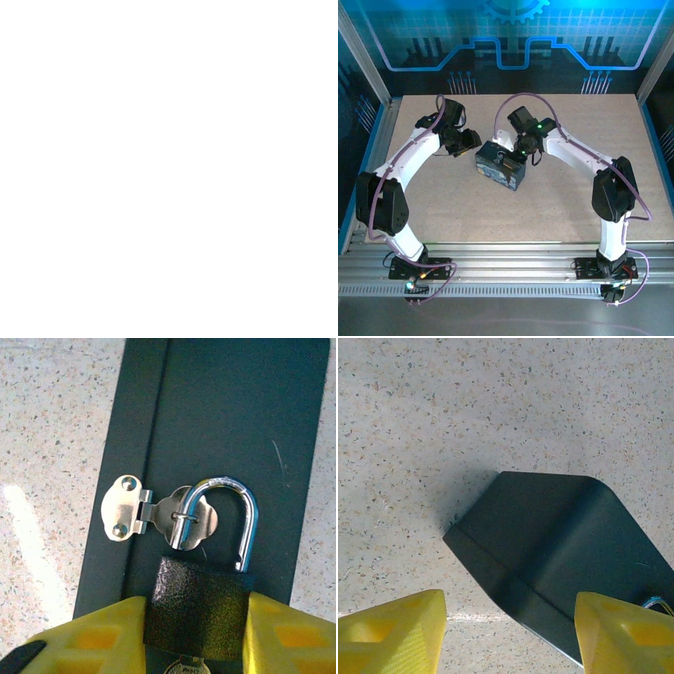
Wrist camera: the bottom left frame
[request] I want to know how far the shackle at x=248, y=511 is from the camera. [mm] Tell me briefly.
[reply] 96 mm from the camera.
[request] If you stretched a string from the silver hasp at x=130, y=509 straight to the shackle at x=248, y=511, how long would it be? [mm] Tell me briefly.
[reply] Around 41 mm, point to point.
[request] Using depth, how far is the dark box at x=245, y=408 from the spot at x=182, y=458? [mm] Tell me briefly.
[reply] It's about 30 mm.
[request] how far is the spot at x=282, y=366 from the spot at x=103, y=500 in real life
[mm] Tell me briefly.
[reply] About 82 mm apart.
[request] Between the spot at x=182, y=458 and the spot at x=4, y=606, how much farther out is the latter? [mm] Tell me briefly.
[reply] by 128 mm
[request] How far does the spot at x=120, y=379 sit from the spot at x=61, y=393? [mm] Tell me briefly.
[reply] Close to 160 mm.
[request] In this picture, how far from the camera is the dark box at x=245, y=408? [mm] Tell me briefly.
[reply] It's about 99 mm away.
